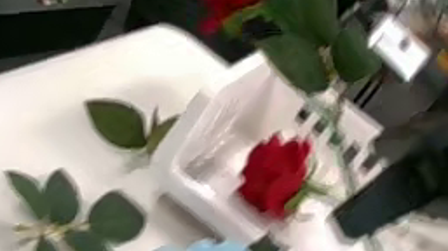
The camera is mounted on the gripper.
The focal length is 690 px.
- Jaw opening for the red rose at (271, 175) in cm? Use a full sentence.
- The true width of the red rose at (271, 175) is 6.6 centimetres.
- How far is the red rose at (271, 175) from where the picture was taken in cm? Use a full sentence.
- The red rose at (271, 175) has a depth from the camera of 70.8 centimetres.
